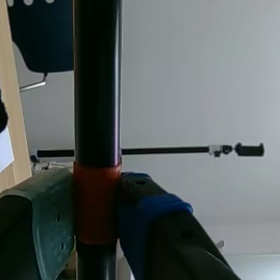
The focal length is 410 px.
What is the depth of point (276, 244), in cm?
259.4
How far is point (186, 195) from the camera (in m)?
2.423
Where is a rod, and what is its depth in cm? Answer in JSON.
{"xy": [98, 53], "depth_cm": 10.6}
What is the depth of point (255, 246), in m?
2.614
